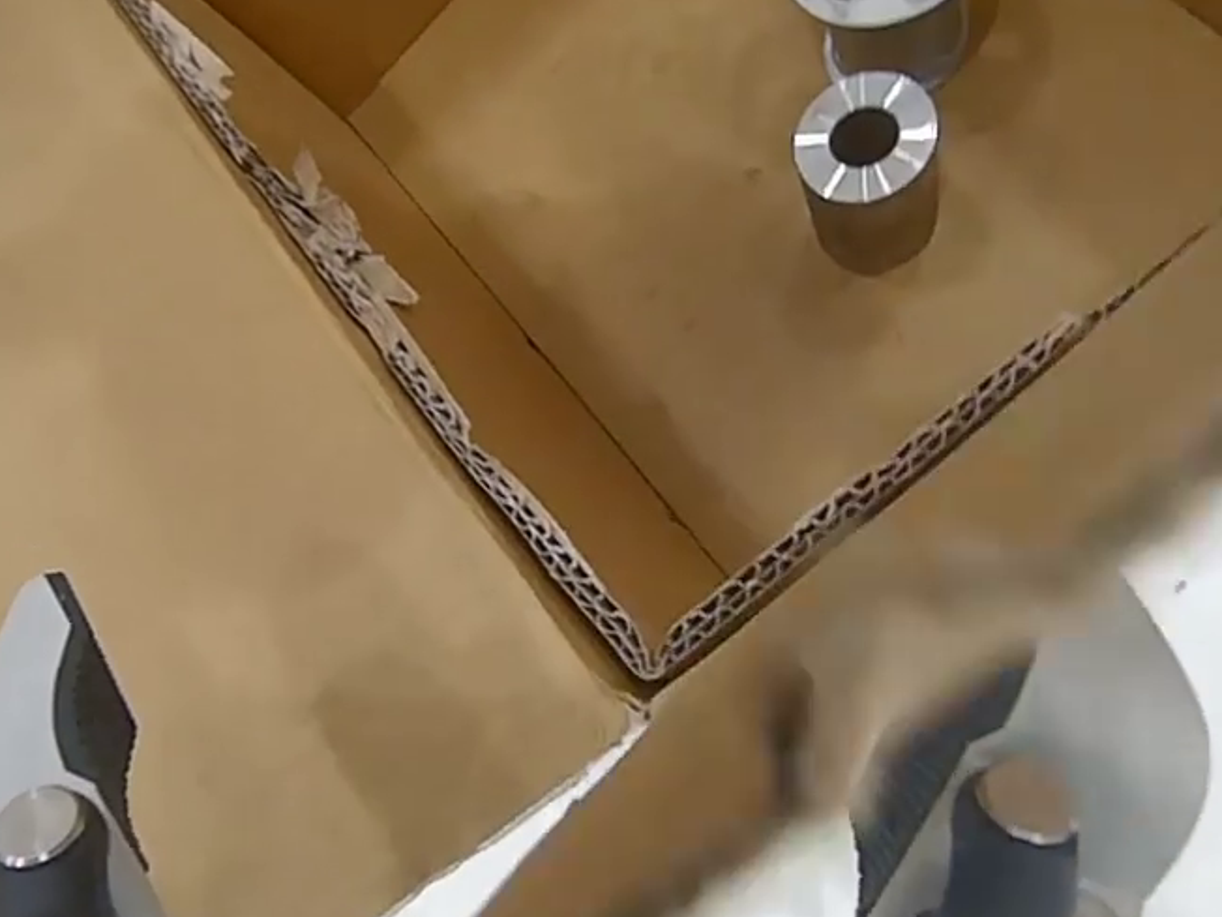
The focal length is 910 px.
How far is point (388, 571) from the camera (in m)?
0.162
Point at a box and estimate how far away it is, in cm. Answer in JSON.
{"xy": [283, 222], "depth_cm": 18.9}
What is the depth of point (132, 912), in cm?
7.9
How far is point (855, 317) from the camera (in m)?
0.296
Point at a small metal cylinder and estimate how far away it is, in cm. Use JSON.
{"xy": [866, 139], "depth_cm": 25.0}
